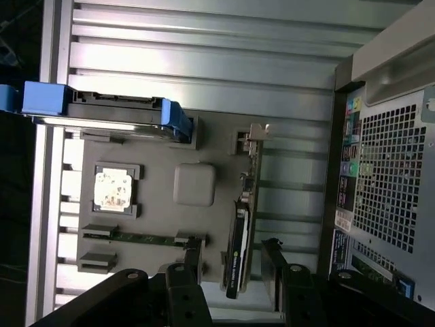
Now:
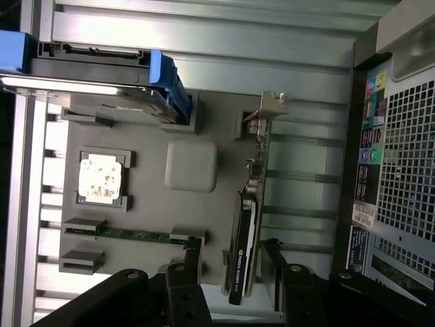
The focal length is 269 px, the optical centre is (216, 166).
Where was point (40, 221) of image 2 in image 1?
[59, 226]
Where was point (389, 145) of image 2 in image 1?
[362, 161]
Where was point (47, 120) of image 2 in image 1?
[65, 138]
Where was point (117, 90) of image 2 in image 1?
[134, 127]
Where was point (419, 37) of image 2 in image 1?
[383, 72]
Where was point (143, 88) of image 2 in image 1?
[156, 126]
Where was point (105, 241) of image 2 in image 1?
[118, 244]
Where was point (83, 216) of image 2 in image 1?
[98, 222]
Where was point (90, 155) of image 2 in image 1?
[103, 169]
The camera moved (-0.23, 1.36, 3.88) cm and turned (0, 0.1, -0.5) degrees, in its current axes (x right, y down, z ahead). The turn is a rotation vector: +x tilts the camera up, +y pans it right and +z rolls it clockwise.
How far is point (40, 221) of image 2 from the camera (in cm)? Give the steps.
Match in image 1: (59, 226)
Lens distortion: small
With the camera's turn undone = (59, 226) rotated by (0, -0.1, 0.5) degrees = (58, 225)
Disparity in x = 58 − 40 = 18 px
Pixels from centre = 58 − 216 = -158 px
Depth = (focal length × move right − pixels from centre × move ahead) / disparity = (269 × (-0.23) − (-158) × 3.88) / 18 = (-61.87 − (-613.04)) / 18 = 551.17 / 18 = 30.6 cm
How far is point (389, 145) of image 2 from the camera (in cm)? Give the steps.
Match in image 1: (362, 161)
Lens distortion: small
With the camera's turn undone = (362, 161) rotated by (0, -0.1, 0.5) degrees = (361, 162)
Disparity in x = 361 − 389 = -28 px
Pixels from centre = 361 − 216 = 145 px
Depth = (focal length × move right − pixels from centre × move ahead) / disparity = (269 × (-0.23) − 145 × 3.88) / (-28) = (-61.87 − 562.6) / (-28) = -624.47 / (-28) = 22.3 cm
